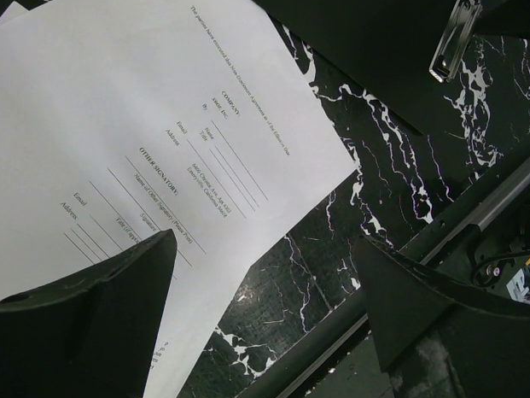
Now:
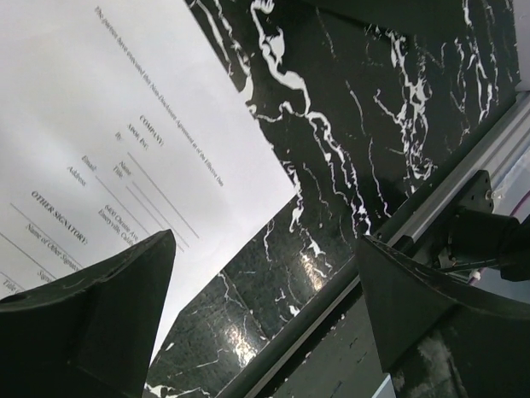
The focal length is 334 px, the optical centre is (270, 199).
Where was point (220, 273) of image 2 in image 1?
[286, 236]
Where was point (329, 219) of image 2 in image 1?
[388, 197]
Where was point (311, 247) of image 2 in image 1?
[371, 222]
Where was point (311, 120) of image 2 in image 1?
[369, 102]
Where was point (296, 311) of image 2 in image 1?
[358, 284]
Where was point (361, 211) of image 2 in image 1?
[421, 192]
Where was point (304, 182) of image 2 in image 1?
[363, 158]
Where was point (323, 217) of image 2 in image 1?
[382, 194]
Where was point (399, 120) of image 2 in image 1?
[458, 106]
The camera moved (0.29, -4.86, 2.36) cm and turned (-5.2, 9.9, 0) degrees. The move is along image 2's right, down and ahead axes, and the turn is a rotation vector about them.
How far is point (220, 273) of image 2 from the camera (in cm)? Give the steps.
Match in image 1: (286, 236)
Lens distortion: small
With the camera's turn undone = (286, 236) rotated by (5.2, -9.9, 0) degrees = (228, 206)
Disparity in y = 206 - 273 = -67 px
Pixels from centre = 206 - 199 = 7 px
Depth = (focal length × move down - pixels from centre × move ahead) / disparity = (334 × (-4.86) - 7 × 2.36) / (-67) = (-1623.24 - 16.52) / (-67) = -1639.76 / (-67) = 24.5 cm
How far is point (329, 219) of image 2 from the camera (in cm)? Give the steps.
Match in image 1: (388, 197)
Lens distortion: small
With the camera's turn undone = (388, 197) rotated by (5.2, -9.9, 0) degrees = (327, 167)
Disparity in y = 167 - 219 = -52 px
Pixels from centre = 167 - 199 = -32 px
Depth = (focal length × move down - pixels from centre × move ahead) / disparity = (334 × (-4.86) - (-32) × 2.36) / (-52) = (-1623.24 - (-75.52)) / (-52) = -1547.72 / (-52) = 29.8 cm
